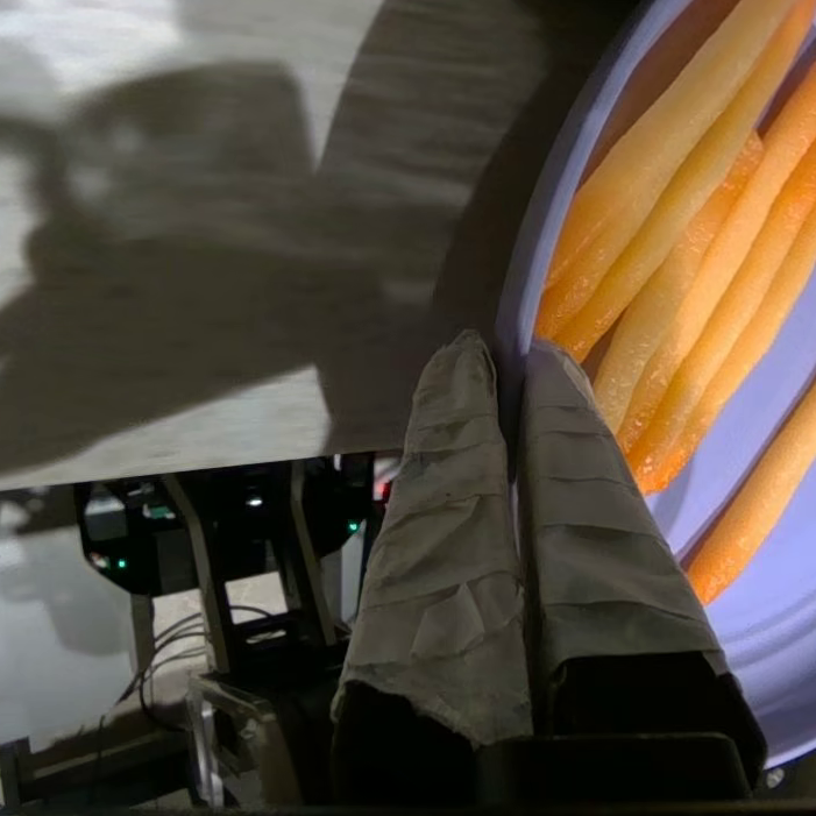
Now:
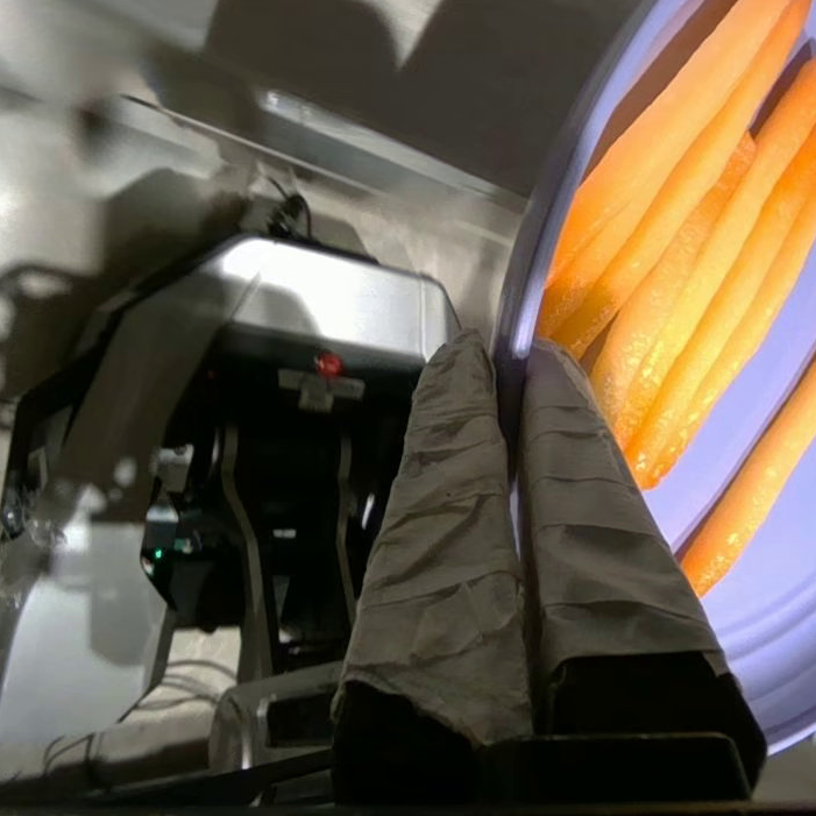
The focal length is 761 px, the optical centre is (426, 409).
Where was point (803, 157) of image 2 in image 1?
moved
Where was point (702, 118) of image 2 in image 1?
moved
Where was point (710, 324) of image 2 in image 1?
moved
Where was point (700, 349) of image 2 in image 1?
moved
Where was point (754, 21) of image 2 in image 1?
moved
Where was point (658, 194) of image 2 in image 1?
moved
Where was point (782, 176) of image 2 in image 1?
moved
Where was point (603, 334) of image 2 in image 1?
moved
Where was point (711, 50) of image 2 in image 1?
moved
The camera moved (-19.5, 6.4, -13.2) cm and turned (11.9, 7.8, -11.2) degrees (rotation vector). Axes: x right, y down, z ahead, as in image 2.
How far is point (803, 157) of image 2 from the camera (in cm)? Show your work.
In image 1: it moved, so can't triangulate
Depth by eye ≈ 16.2 cm
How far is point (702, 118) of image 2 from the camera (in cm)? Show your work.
In image 1: it moved, so can't triangulate
Depth by eye ≈ 13.7 cm
